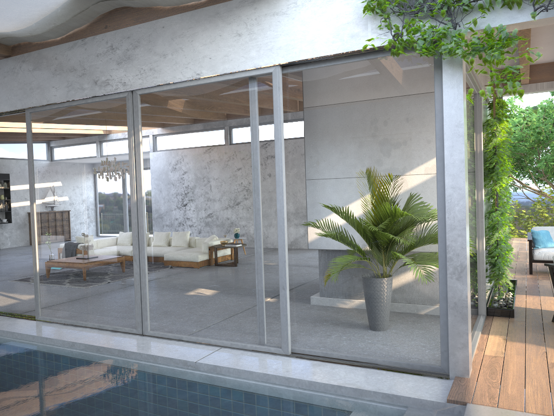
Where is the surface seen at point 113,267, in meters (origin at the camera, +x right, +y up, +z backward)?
(-1.89, -0.69, -5.56)

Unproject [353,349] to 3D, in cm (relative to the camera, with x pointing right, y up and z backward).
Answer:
(69, -128, -434)

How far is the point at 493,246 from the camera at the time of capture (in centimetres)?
559

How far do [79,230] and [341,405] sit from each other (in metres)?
3.81

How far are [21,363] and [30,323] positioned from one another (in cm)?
148

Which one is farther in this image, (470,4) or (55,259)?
(55,259)

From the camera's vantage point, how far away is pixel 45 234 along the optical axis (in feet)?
20.0

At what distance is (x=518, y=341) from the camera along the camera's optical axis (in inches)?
183

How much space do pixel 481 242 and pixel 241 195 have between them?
9.40ft

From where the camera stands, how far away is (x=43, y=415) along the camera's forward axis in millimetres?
3604

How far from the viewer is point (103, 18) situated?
5482 mm

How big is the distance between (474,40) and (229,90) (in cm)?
230

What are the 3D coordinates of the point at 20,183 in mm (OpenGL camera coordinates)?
(-8933, 840, -16730)

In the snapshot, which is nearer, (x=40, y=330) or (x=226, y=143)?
(x=226, y=143)

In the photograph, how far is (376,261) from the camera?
421 cm

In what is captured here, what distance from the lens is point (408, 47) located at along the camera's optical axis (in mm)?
3995

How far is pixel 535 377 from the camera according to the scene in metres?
3.78

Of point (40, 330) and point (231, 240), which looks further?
point (40, 330)

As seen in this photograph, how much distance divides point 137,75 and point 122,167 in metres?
1.03

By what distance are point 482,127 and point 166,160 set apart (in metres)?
3.78

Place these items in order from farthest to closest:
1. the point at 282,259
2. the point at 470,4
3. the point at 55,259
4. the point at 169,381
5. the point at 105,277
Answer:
the point at 55,259 > the point at 105,277 > the point at 282,259 > the point at 169,381 > the point at 470,4

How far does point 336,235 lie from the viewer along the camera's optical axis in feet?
14.3

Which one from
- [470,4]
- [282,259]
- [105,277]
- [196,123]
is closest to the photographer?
[470,4]
